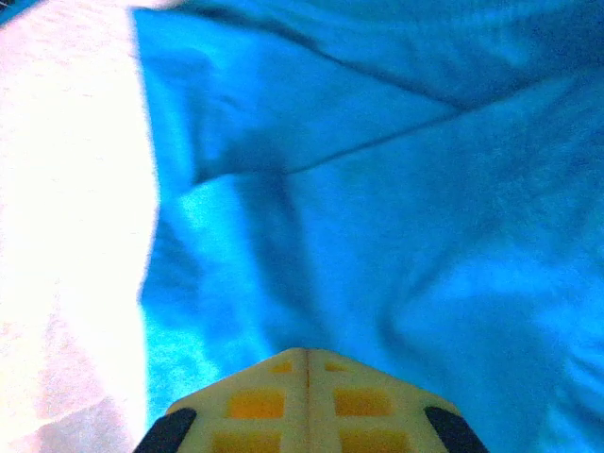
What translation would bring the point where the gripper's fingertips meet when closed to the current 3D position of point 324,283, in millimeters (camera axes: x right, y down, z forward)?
(7, -13, 58)

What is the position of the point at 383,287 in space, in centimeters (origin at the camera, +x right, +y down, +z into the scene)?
(3.1, 2.2, 14.1)

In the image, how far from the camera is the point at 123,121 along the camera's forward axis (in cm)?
23.1

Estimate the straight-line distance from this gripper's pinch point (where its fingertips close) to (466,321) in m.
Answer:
0.064

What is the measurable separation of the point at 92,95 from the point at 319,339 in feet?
0.738

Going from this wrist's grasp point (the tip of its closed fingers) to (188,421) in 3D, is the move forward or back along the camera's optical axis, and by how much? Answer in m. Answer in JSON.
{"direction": "back", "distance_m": 0.034}

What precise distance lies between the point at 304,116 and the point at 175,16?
87 millimetres

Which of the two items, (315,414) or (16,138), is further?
(16,138)

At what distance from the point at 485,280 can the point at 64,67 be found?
1.002ft

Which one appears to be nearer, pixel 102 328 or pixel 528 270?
pixel 528 270

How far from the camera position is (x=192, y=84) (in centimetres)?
17.5

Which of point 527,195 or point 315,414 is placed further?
point 527,195

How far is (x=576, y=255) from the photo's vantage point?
106 mm

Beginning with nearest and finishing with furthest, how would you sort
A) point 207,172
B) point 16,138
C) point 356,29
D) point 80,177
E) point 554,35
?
point 554,35 → point 356,29 → point 207,172 → point 80,177 → point 16,138

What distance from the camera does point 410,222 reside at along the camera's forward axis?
133 mm

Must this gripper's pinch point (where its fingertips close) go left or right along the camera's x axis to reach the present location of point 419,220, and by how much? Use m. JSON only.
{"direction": "right", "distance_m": 0.040}

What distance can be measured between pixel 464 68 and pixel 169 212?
0.155 meters

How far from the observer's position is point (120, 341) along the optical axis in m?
0.263

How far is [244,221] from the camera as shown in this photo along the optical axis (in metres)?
0.161

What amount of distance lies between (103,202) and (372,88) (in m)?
0.207

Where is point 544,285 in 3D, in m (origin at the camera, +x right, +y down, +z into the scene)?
(0.073, 0.017, 0.112)

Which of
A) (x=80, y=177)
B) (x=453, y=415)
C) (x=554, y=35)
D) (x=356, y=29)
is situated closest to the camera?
(x=453, y=415)

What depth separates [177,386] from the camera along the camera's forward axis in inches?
8.12

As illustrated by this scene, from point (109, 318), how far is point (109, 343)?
2.0 cm

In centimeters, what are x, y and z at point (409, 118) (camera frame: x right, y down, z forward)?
(3.7, -3.9, 12.8)

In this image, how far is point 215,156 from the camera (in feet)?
0.587

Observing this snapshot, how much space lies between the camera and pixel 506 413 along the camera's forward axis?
4.71 inches
